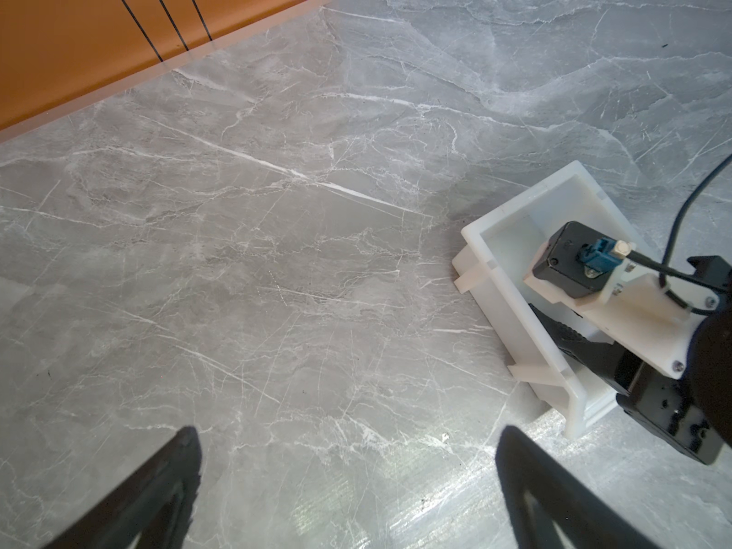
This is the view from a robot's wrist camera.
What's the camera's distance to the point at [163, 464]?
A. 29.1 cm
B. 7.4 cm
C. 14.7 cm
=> B
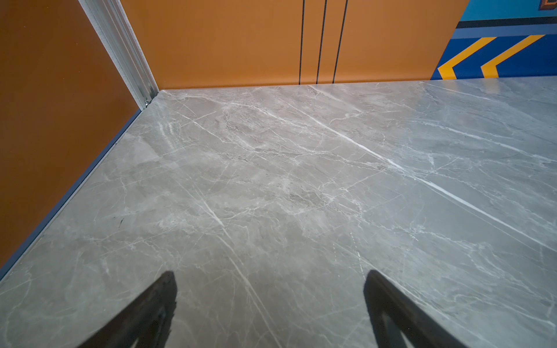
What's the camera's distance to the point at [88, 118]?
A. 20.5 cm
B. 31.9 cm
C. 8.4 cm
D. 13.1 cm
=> B
